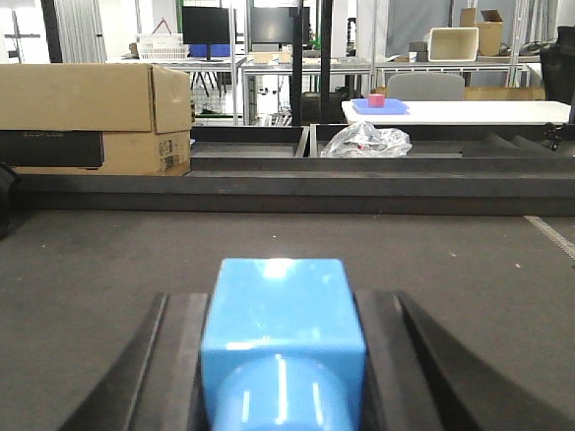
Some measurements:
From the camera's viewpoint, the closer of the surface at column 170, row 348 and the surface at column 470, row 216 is the surface at column 170, row 348.
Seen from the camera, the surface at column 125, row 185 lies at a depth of 962 mm.
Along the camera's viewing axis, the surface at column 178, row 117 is 1074 mm out.
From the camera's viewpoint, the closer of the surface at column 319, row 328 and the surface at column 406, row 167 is the surface at column 319, row 328.
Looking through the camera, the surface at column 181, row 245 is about 839 mm away.
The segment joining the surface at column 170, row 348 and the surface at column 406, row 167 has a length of 1106 mm.
